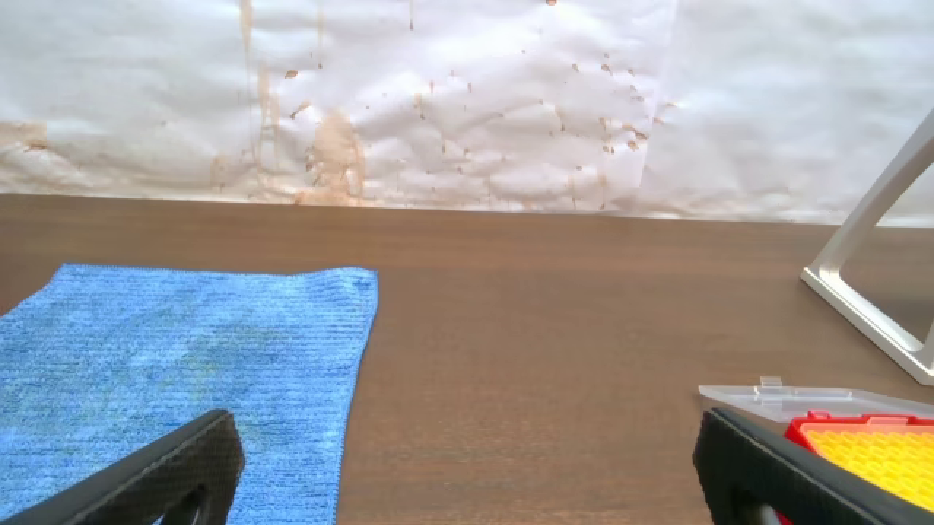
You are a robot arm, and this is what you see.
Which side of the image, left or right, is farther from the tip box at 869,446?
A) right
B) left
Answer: B)
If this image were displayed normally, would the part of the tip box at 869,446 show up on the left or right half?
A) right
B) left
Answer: A)
